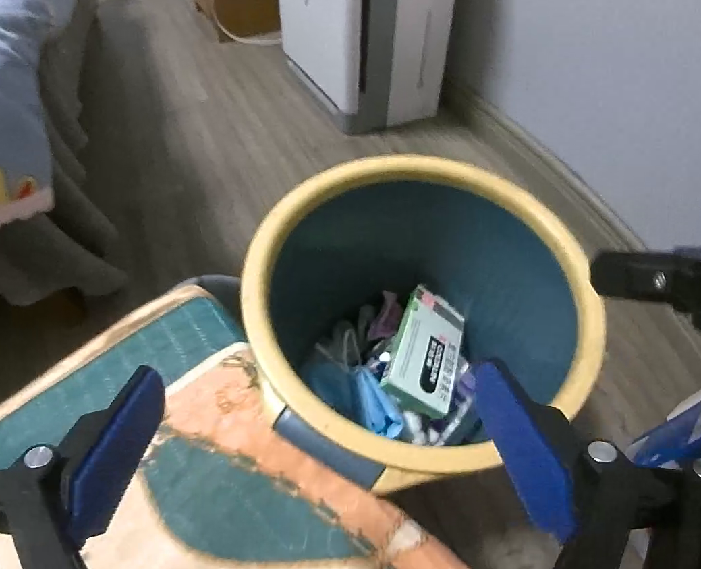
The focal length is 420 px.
depth of the surface at (654, 256)
(Unit: centimetres) Don't use digits.

Twelve centimetres.

Say the depth of the surface at (41, 138). (Unit: centimetres) Don't use digits.

Twenty-seven centimetres.

Can you tell if the surface at (14, 51) is more than 40 centimetres away from the camera? Answer yes or no.

No.

Is it the surface at (467, 276) or the surface at (241, 14) that's closer to the camera?

The surface at (467, 276).

